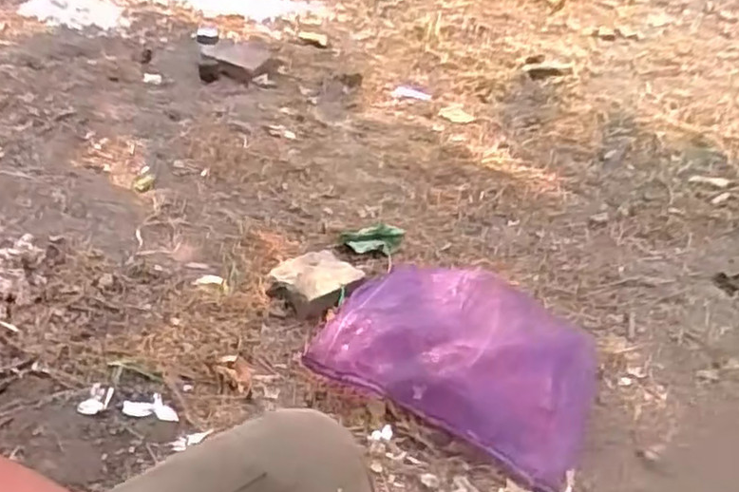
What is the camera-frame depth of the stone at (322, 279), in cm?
134.2
